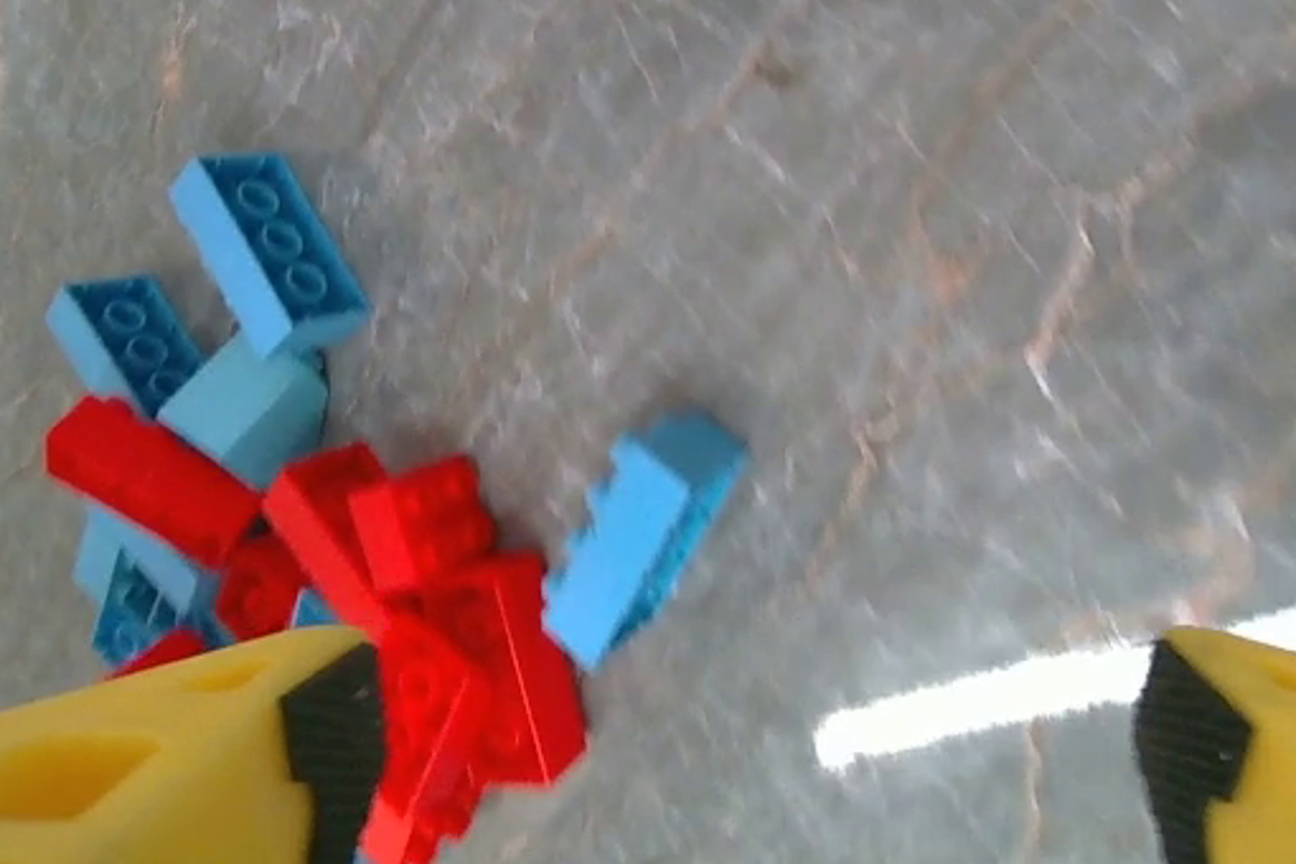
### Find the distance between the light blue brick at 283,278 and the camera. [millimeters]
Roughly 303mm.

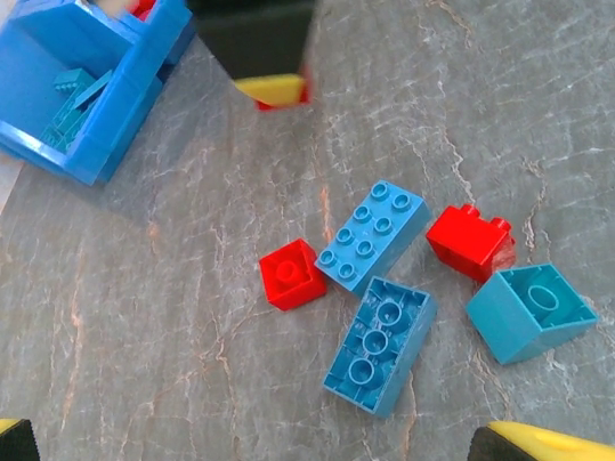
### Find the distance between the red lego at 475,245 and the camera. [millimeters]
Roughly 204mm.

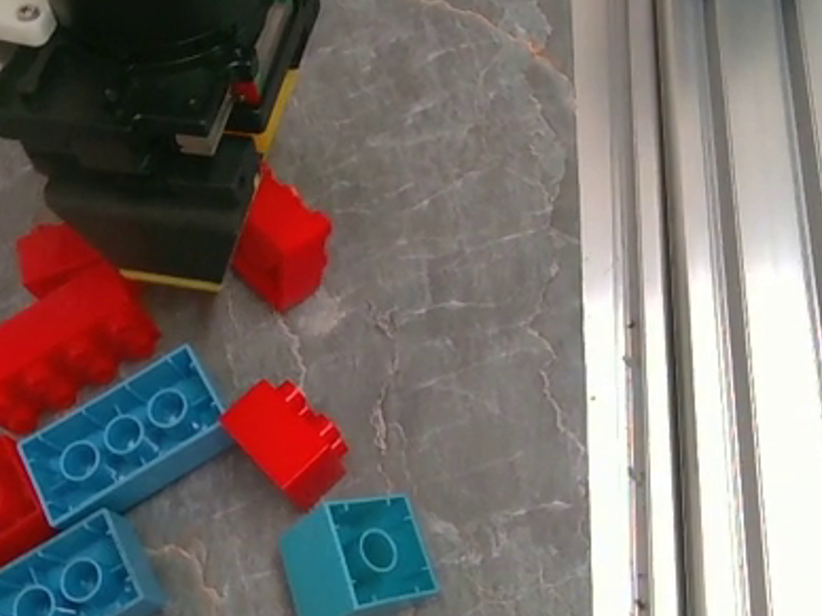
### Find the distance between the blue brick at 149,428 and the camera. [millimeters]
Roughly 268mm.

